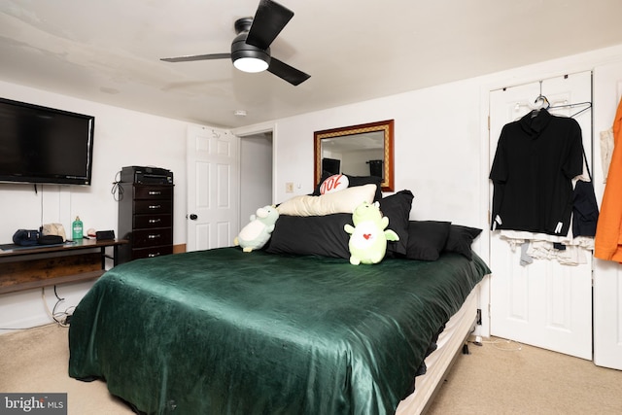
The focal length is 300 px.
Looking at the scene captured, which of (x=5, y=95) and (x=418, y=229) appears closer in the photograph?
(x=418, y=229)

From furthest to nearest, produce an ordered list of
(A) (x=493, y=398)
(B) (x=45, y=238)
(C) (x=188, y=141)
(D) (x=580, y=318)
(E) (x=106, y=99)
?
1. (C) (x=188, y=141)
2. (E) (x=106, y=99)
3. (B) (x=45, y=238)
4. (D) (x=580, y=318)
5. (A) (x=493, y=398)

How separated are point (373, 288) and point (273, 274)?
571 mm

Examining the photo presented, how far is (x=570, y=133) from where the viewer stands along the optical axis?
222 cm

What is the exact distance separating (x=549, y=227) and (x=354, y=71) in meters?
1.99

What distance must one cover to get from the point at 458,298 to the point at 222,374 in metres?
1.33

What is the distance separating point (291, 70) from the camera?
2.01 meters

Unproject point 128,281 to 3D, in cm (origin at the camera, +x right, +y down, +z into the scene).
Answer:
(-100, 41, 163)

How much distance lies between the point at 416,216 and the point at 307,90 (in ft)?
5.49

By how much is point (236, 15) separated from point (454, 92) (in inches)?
80.2

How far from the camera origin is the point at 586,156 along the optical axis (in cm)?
221

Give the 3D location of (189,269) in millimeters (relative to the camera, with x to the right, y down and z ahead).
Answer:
(-714, 364, 1737)

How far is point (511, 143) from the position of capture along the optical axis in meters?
2.44

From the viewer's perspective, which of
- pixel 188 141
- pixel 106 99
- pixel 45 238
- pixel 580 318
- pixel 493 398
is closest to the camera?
pixel 493 398

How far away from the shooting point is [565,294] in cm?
230

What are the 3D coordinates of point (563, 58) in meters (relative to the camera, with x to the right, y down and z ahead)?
(1.96, -1.15, 2.30)

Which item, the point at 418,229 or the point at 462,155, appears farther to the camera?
the point at 462,155

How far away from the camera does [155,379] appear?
4.63 ft

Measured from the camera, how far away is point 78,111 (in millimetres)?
3213

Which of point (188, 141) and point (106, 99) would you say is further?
point (188, 141)

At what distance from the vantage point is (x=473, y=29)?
194cm

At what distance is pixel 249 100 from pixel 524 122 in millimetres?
2615

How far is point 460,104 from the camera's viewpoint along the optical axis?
272cm
